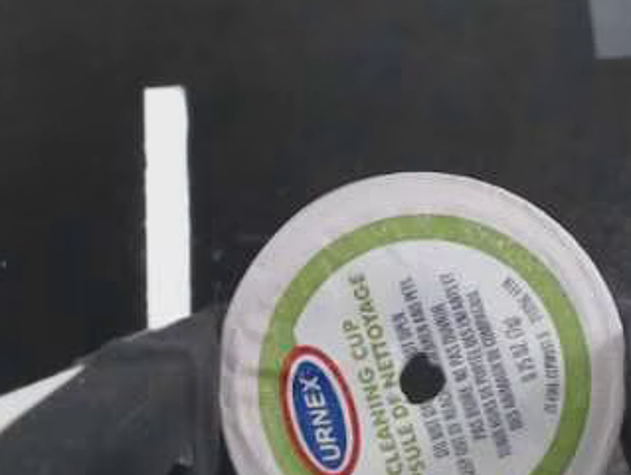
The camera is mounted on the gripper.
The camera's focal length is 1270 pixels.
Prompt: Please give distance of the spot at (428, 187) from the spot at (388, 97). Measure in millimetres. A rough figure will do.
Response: 168 mm

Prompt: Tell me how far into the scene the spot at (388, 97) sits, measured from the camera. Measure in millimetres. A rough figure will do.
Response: 288 mm

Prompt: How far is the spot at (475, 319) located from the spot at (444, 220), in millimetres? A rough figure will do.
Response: 10 mm

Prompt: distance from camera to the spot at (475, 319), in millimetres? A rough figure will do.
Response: 120 mm

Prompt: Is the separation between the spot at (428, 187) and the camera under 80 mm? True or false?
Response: false

